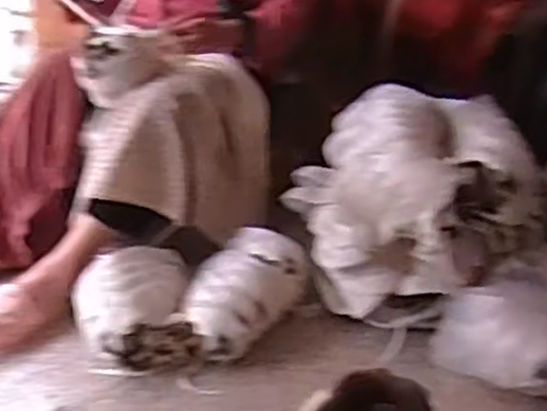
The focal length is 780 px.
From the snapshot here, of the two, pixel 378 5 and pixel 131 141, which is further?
pixel 378 5

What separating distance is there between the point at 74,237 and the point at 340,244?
1.521ft

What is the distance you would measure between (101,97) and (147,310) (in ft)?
1.344

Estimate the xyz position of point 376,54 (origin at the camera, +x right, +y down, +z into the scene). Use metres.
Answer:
(0.283, -0.416, 2.135)

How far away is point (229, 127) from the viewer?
4.824ft

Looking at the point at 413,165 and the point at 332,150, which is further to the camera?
the point at 332,150

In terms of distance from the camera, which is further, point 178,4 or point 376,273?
point 178,4

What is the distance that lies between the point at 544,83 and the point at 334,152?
0.658m

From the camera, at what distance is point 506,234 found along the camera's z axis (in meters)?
1.342

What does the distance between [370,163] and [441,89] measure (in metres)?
0.803

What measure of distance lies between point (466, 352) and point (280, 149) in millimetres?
657

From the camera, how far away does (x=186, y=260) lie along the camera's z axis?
4.787ft

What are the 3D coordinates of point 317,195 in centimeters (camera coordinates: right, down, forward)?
(7.9, -1.8, 138.0)

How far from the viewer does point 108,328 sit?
123.1cm

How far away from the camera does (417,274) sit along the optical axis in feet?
4.315

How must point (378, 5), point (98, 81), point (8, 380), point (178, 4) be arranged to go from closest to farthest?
point (8, 380)
point (98, 81)
point (178, 4)
point (378, 5)

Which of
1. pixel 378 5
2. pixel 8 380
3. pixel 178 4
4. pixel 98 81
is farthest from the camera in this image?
pixel 378 5

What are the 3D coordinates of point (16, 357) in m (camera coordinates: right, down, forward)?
(-0.429, 0.253, 1.299)

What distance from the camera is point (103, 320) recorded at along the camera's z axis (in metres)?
1.248

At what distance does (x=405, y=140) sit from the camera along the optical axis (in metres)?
1.326

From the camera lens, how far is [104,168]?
53.79 inches

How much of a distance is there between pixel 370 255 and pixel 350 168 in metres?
0.154

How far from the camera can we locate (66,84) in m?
1.419
